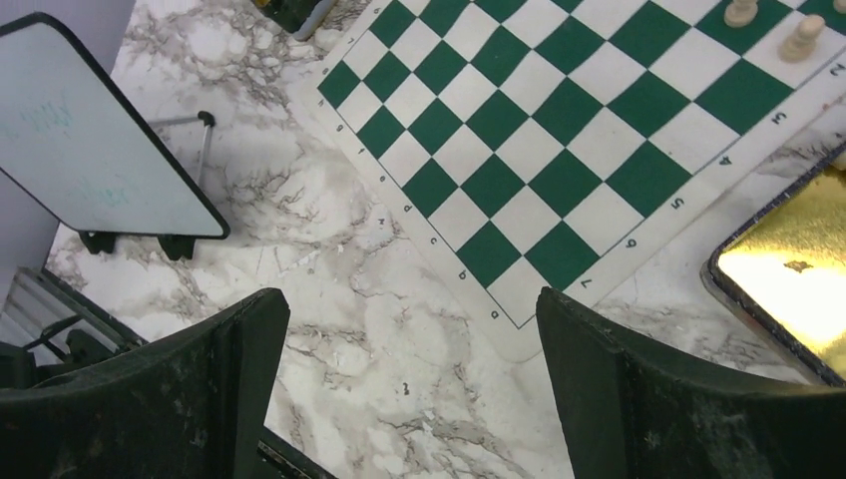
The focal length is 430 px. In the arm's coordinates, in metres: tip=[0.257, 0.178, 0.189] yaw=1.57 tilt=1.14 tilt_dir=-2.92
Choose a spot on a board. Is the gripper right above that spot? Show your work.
Board: pixel (548, 125)
Going straight down, the gripper lands at: (528, 317)
Error right in the image: about 0.024 m
Error up in the image: about 0.137 m
Image right, in the arm's axes = (cos(yaw), sin(yaw)) = (cos(1.57), sin(1.57)) = (0.001, 1.000)
Image up, in the arm's axes = (-sin(yaw), cos(yaw)) = (-1.000, 0.001)
Move = error right * image right + error up * image up = 0.024 * (0.001, 1.000) + 0.137 * (-1.000, 0.001) = (-0.137, 0.024) m
Goal = tip + move = (0.257, 0.178) + (-0.137, 0.024) = (0.120, 0.202) m
Length of the move = sqrt((-0.137)^2 + 0.024^2) = 0.139 m
Lined up (within 0.02 m)? 0.139 >= 0.02, so no
